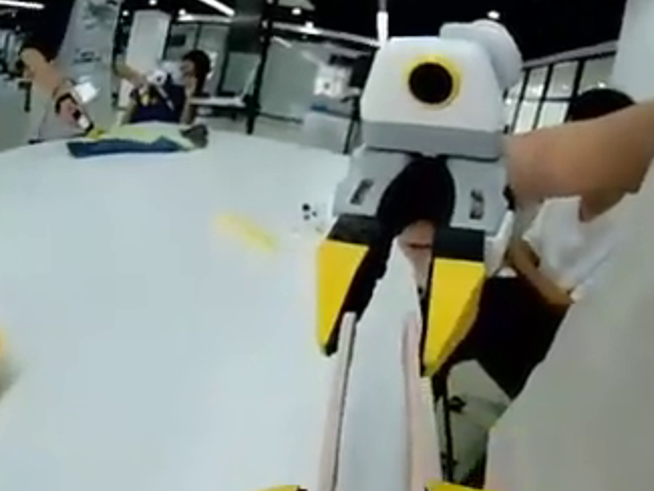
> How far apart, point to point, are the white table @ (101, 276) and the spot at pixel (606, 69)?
5.03 m
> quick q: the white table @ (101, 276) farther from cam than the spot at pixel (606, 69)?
no
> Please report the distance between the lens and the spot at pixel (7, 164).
0.87 m
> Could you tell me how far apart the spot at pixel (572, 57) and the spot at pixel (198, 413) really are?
5.74 m
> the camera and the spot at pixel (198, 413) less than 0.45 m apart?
yes
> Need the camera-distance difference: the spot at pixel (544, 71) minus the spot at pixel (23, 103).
1.69 m
